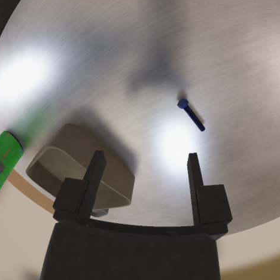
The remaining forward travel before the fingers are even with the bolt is 4.4 cm.
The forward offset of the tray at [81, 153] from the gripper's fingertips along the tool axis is 2.7 cm.
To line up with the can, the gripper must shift left.
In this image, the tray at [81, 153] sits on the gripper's left.
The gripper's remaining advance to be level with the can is 0.8 cm.
